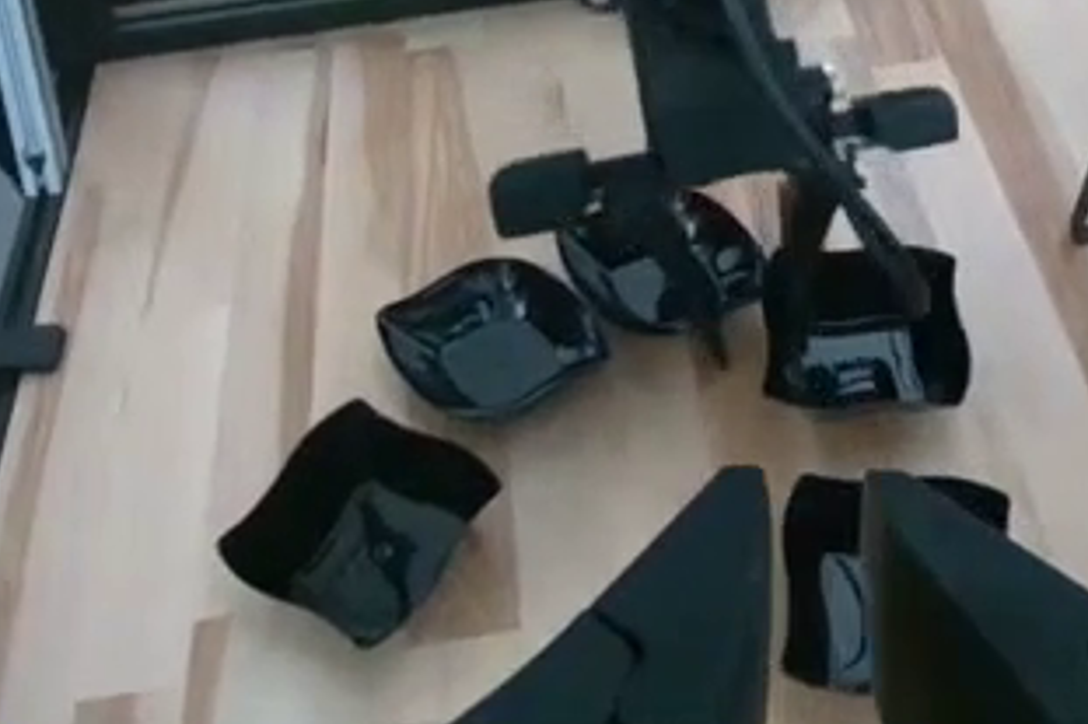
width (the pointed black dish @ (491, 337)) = 83 mm.
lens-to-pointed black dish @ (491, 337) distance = 515 mm.
